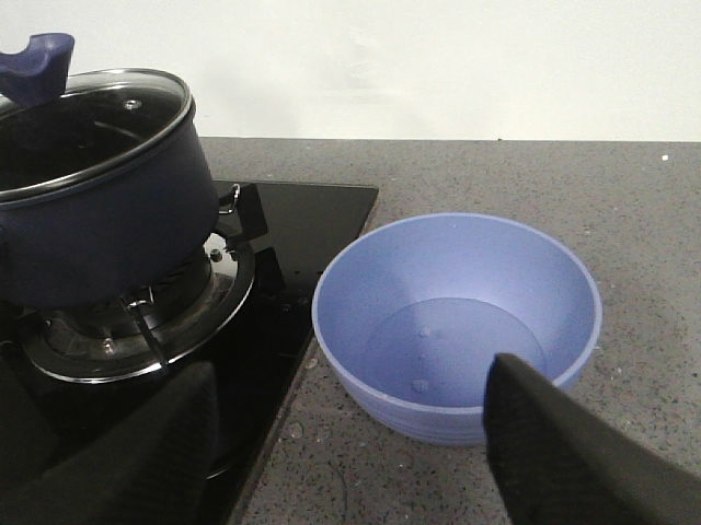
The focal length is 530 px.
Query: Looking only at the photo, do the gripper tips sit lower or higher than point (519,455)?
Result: higher
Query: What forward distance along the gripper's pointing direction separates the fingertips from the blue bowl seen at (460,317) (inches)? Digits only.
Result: 8.4
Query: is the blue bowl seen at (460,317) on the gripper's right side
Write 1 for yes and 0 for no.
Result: 1
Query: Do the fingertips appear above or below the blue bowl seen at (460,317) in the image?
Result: below
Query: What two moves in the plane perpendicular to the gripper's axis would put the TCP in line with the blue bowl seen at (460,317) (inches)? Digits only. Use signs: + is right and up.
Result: 2.8, -3.6
